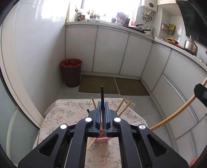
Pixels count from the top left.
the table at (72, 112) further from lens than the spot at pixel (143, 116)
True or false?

false

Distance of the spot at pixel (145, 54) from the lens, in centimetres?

The depth is 100.9 cm.

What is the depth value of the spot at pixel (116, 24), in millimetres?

Somewhere near 1106 mm.

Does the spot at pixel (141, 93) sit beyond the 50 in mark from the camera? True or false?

false

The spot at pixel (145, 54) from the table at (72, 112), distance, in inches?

Best guess: 46.0 in.

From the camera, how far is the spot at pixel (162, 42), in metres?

That's 0.680 m.

